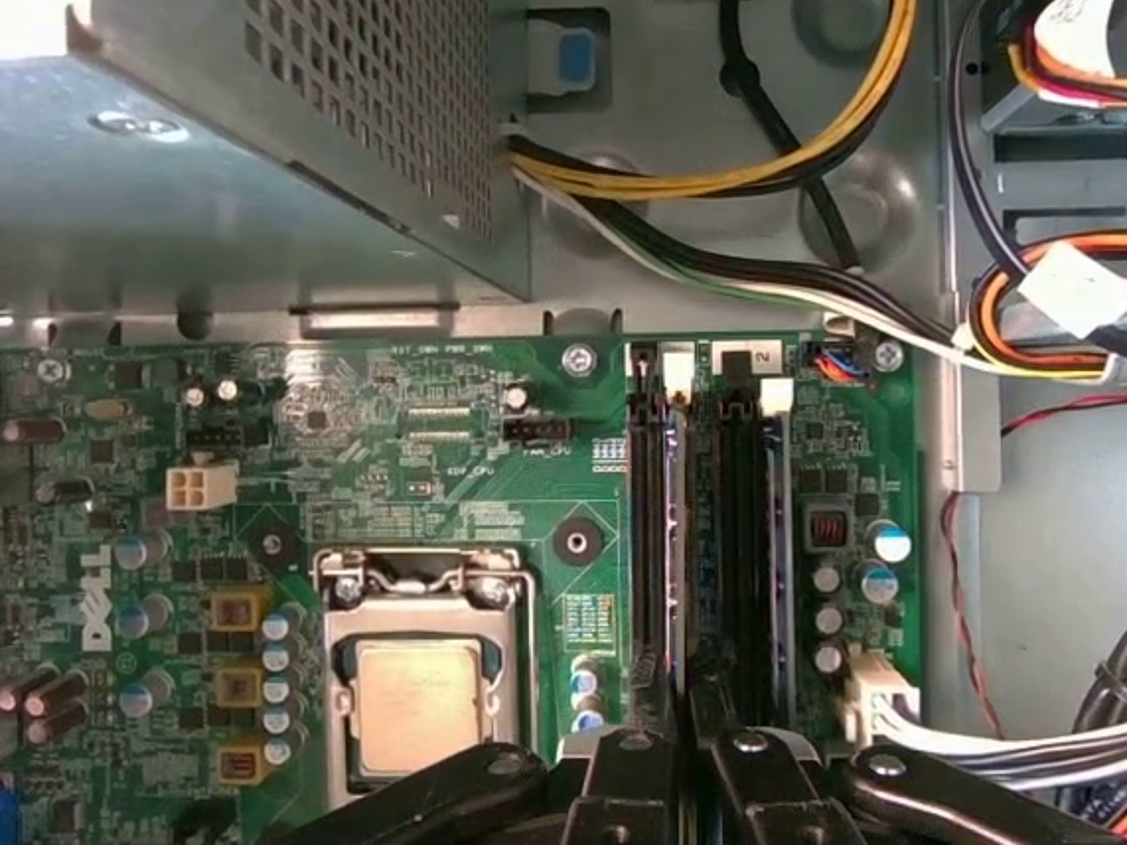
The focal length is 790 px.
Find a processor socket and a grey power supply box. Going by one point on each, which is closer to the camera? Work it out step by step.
Processor socket: pixel (417, 707), depth ≈ 18.3 cm
Grey power supply box: pixel (297, 76), depth ≈ 7.6 cm
Depths: 7.6 < 18.3
Answer: grey power supply box
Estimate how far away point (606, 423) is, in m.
0.186
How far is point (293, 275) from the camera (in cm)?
14.2
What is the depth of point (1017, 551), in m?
0.195
